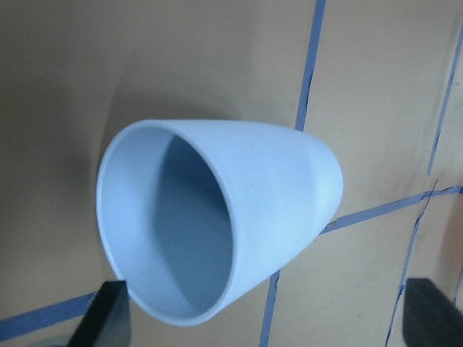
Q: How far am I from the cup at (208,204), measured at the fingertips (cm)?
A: 8.8
